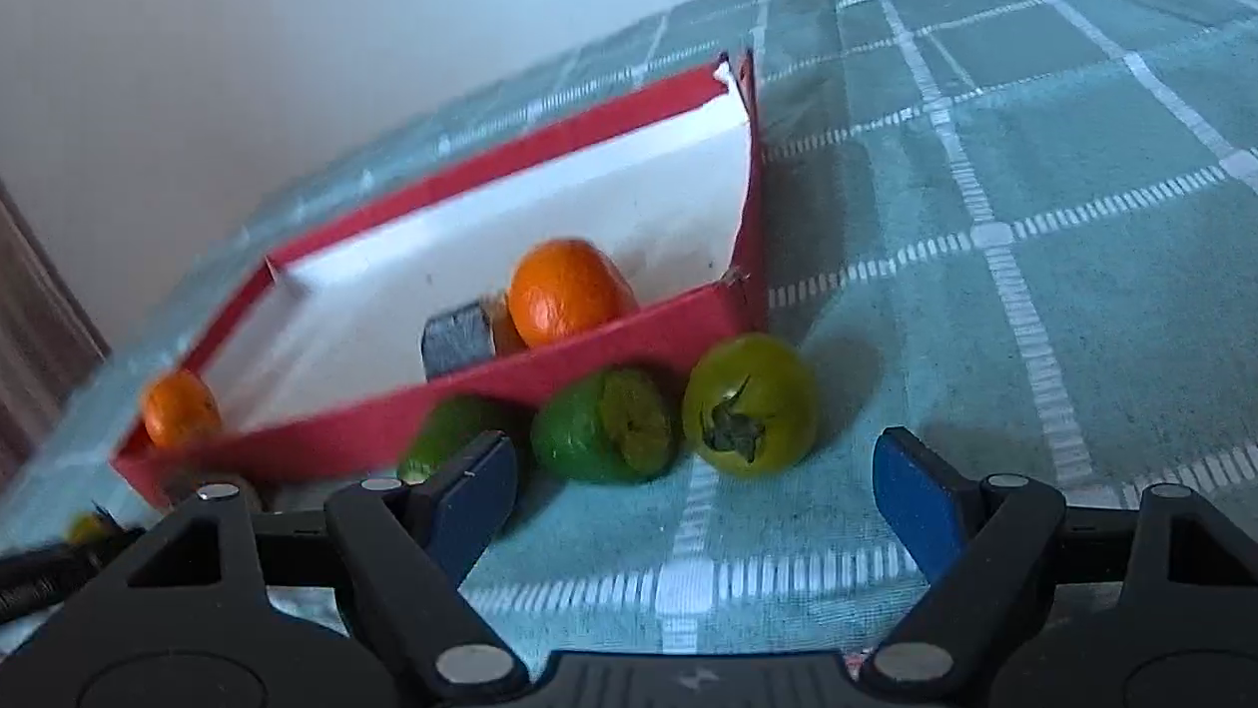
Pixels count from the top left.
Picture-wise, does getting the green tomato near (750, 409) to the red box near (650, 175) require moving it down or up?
Up.
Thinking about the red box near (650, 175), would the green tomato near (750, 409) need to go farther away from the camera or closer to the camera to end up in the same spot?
Farther.
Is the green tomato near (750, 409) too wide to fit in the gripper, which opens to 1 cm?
Yes.
